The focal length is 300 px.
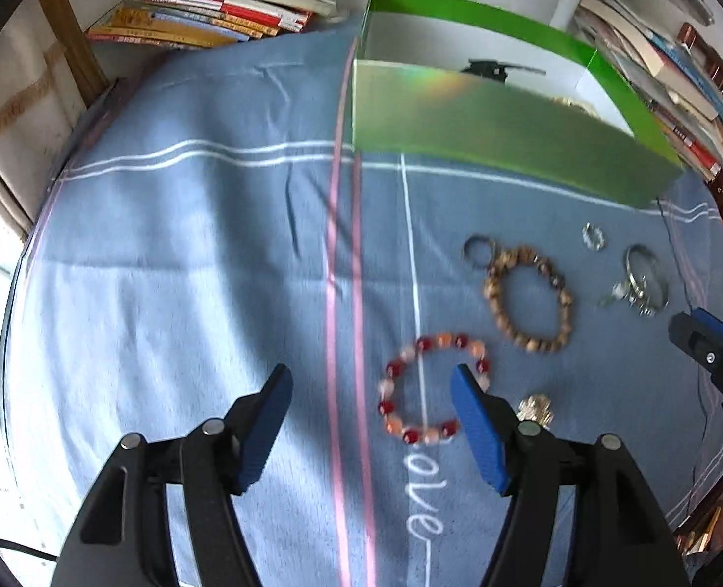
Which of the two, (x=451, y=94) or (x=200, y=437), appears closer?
(x=200, y=437)

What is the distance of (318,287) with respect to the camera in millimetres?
158

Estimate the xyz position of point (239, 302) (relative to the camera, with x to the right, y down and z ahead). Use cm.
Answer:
(-6.6, 0.5, 15.2)

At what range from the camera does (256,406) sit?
0.283 ft

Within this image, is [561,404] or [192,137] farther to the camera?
[192,137]

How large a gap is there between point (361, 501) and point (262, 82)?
325 mm

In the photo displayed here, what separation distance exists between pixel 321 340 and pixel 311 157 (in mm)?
120

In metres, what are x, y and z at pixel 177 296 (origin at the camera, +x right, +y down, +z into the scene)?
(-0.109, 0.002, 0.154)

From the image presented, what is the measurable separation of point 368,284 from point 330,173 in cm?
7.8

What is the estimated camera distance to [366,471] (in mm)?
128

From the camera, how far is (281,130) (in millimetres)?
194

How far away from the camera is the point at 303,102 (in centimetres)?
20.5

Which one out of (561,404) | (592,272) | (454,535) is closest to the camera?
(454,535)

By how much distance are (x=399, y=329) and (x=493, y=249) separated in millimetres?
77

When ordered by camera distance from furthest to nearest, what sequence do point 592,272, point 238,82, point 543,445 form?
point 238,82, point 592,272, point 543,445

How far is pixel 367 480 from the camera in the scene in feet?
0.41

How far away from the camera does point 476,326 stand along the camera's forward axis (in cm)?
15.3

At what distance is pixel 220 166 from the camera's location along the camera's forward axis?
181 mm

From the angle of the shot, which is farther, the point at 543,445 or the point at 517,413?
the point at 517,413

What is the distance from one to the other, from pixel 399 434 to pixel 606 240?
208 millimetres

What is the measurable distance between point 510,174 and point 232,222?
19.3cm

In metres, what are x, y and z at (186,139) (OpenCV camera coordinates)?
(-0.143, -0.124, 0.190)

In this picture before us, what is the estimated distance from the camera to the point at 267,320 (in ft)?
0.49
